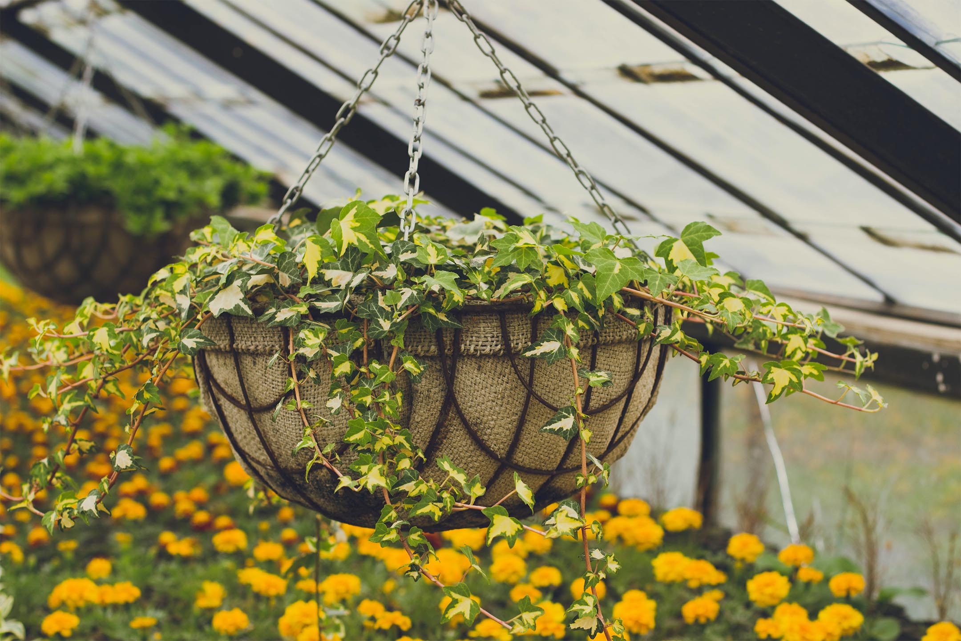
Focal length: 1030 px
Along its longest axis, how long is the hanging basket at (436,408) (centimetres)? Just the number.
36.0
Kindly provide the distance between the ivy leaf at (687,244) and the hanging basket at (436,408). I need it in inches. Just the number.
9.8
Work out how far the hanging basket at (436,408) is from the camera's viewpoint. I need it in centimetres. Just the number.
81.3
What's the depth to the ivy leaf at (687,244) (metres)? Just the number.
0.851
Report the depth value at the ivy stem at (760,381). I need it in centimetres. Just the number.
87.9
